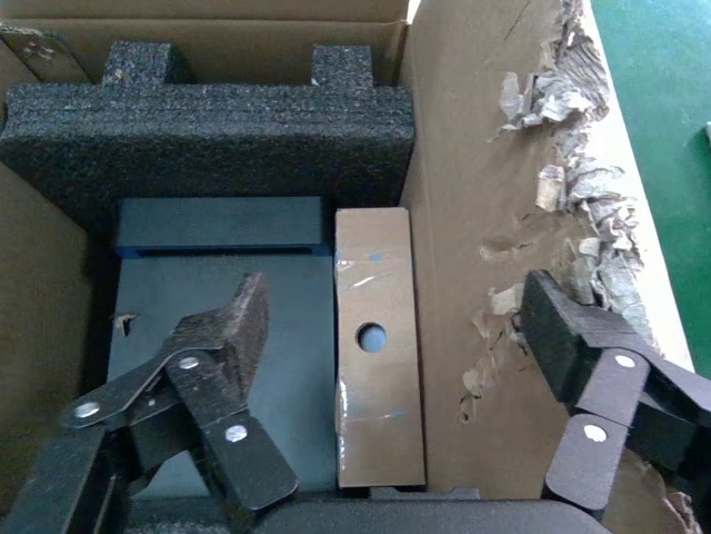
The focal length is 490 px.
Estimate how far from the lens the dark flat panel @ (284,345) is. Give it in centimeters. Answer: 36.8 cm
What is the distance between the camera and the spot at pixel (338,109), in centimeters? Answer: 32.3 cm
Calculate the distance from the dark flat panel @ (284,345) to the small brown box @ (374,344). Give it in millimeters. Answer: 81 mm
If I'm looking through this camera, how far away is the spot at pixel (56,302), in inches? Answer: 14.6 in
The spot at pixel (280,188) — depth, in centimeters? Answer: 36.9 cm
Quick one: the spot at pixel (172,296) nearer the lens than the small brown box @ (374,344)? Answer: nope
